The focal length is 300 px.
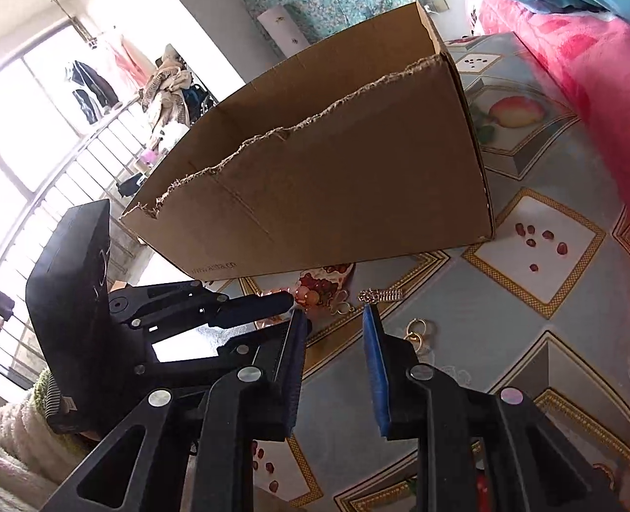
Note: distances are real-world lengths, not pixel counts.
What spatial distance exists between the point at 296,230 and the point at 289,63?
23.5 cm

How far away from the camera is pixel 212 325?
0.624ft

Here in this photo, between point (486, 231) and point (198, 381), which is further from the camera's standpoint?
point (486, 231)

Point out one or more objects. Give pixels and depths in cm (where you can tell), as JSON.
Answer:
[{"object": "box", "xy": [335, 191], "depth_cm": 15.6}, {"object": "clip", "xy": [381, 296]}, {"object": "rings", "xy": [417, 331]}]

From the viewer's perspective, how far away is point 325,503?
4.67 inches

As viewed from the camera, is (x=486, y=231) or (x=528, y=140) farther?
(x=528, y=140)

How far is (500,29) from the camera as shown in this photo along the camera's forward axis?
0.34 m

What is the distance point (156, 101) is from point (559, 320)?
8.009 ft

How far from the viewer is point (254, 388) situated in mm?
75

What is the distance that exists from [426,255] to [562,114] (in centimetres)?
19.1

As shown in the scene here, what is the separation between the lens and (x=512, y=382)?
4.25 inches

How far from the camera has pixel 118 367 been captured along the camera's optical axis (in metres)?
0.12

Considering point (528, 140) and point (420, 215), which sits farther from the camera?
point (528, 140)

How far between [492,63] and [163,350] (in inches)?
20.12

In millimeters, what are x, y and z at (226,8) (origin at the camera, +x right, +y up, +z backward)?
(-655, 1713, -1501)

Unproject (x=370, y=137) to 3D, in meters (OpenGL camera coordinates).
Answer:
(0.024, 0.052, -0.124)

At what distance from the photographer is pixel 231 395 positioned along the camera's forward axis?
2.77 inches

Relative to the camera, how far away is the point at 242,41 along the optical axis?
1636mm
